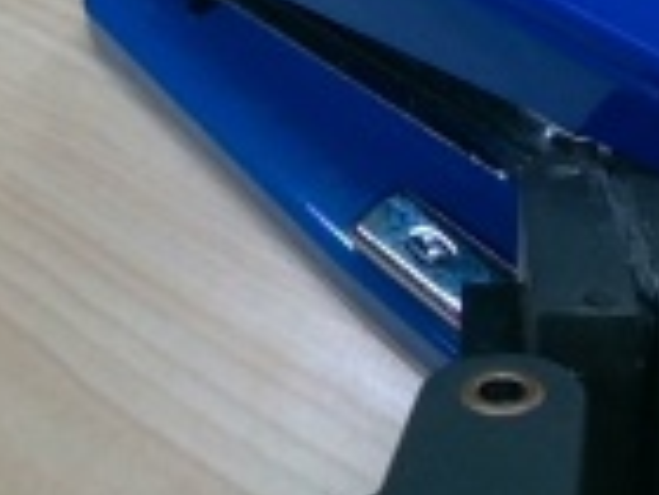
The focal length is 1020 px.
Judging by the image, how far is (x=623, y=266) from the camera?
0.083 m

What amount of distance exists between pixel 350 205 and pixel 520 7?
46 millimetres

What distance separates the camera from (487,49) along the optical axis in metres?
0.102

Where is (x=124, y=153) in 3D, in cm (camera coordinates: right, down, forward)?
(-3.2, -1.6, 17.5)

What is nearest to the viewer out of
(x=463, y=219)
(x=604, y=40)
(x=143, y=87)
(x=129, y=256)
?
(x=604, y=40)

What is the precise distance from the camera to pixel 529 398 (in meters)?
0.072

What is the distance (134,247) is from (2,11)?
0.072 m

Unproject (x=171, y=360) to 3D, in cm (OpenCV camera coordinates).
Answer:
(-2.1, 1.5, 14.8)

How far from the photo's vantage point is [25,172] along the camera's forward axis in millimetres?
178

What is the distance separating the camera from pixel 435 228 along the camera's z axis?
12.4 cm

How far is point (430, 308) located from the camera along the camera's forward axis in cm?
11.7

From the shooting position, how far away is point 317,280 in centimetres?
14.6

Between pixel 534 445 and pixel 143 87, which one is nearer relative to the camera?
pixel 534 445

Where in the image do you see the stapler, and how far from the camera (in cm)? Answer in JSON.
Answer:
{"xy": [473, 16], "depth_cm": 9.9}

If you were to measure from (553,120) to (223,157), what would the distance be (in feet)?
0.242

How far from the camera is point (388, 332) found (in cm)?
13.4

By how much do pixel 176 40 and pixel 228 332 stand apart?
0.056 meters

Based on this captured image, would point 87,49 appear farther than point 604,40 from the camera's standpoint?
Yes
